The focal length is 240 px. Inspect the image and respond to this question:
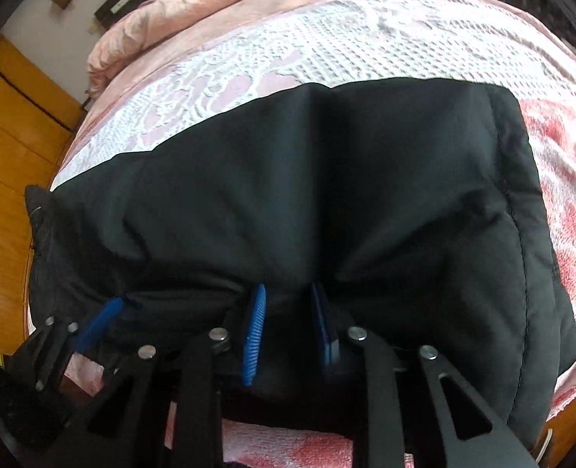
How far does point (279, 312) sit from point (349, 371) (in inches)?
2.12

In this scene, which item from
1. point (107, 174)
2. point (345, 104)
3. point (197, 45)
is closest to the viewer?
point (345, 104)

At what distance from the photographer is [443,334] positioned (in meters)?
0.09

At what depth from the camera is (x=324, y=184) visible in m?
0.12

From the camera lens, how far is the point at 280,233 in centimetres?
11.6

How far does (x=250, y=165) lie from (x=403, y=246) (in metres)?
0.09

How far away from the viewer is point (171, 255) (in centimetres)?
12.1

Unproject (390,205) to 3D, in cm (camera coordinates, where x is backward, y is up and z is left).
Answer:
(-10.2, 1.3, -4.7)

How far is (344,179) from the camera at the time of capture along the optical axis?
115 millimetres

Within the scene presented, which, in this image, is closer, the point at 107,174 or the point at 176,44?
the point at 107,174

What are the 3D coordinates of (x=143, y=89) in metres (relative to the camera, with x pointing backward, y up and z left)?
(-0.352, 0.293, 0.292)

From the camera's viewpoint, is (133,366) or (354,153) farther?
(354,153)

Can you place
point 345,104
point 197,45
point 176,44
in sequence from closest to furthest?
point 345,104 < point 197,45 < point 176,44

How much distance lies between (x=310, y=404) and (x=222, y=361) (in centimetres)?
5.5

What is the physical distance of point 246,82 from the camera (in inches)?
8.36

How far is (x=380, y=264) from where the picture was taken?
10.6 cm

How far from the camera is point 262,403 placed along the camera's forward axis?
0.10m

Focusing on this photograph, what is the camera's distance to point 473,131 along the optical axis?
93mm

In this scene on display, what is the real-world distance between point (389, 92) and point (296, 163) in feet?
0.23

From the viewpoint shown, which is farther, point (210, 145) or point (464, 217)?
point (210, 145)

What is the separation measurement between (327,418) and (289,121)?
155 millimetres

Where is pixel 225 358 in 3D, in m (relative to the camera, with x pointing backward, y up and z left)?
(-0.073, -0.043, 0.022)

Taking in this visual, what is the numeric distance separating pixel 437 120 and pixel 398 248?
0.07 metres
